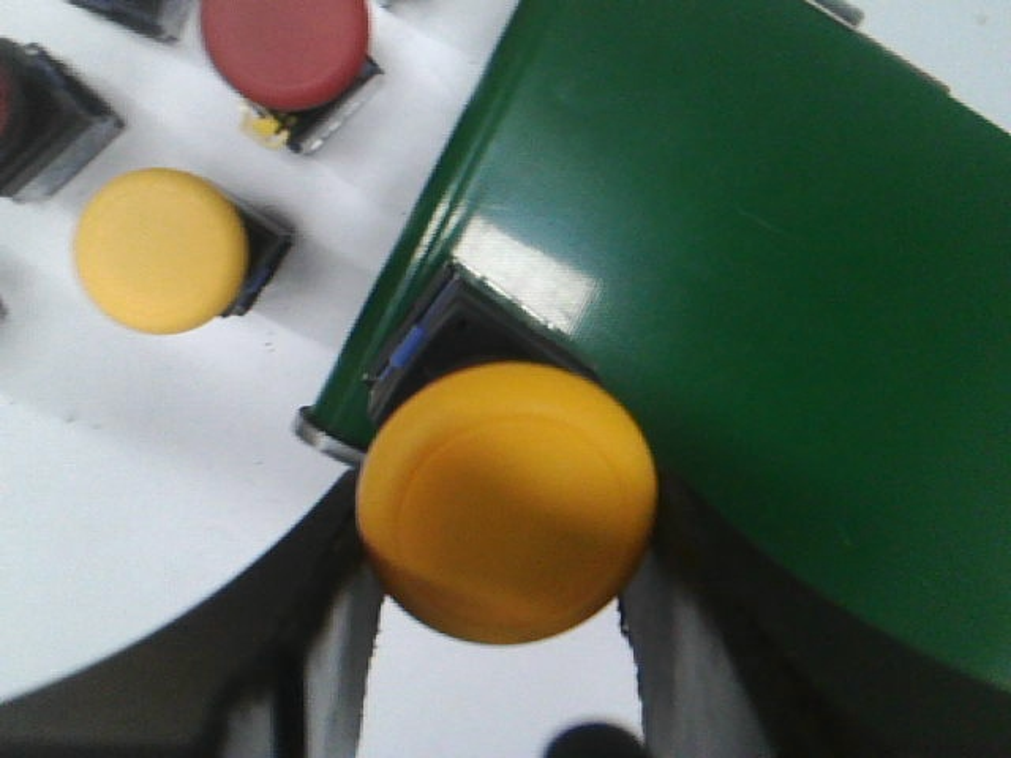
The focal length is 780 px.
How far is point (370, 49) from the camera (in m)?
0.249
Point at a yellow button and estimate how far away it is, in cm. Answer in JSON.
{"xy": [160, 245], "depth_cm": 18.0}
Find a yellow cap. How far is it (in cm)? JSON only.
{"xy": [507, 485], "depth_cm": 9.7}
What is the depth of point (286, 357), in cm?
26.2
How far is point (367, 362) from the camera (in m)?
0.197
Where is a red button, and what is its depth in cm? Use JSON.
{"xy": [289, 54], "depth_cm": 17.7}
